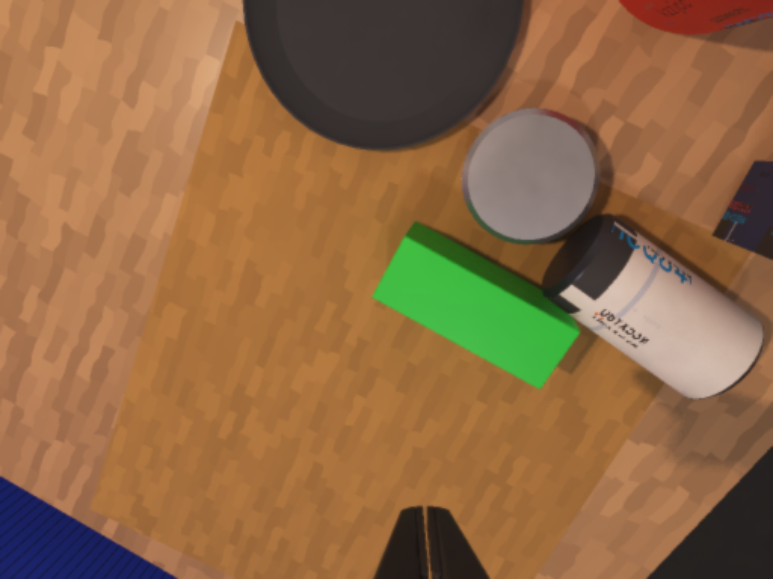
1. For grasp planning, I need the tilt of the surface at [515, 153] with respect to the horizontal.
Approximately 0°
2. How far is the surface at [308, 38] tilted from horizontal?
Approximately 0°
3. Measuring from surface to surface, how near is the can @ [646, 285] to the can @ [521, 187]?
Approximately 0.3 inches
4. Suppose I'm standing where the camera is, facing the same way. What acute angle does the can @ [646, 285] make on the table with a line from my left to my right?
Approximately 34°
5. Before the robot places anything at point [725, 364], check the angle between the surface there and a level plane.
Approximately 2°
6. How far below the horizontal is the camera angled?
Approximately 72°
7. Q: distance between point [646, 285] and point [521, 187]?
Approximately 3.7 inches
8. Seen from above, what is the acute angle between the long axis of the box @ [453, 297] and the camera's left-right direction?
Approximately 28°
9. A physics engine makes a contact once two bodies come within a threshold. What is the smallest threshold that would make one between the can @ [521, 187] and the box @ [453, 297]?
Approximately 0.8 inches
